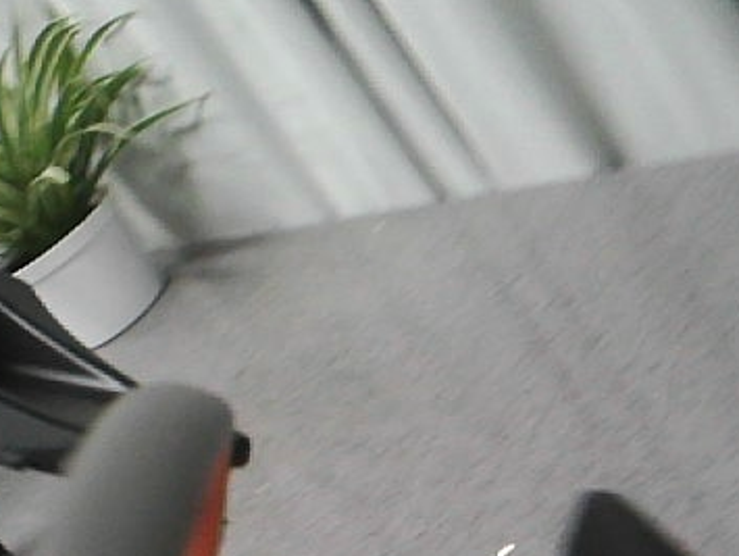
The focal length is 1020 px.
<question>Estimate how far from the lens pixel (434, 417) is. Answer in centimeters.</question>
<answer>Approx. 66.2 centimeters</answer>
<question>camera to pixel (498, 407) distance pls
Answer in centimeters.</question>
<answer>Approx. 62.8 centimeters</answer>
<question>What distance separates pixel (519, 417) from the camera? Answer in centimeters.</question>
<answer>Approx. 60.9 centimeters</answer>
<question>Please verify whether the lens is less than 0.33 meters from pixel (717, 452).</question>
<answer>Nope</answer>
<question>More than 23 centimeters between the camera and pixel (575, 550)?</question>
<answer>Nope</answer>
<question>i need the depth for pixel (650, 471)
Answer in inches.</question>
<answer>Approx. 20.1 inches</answer>
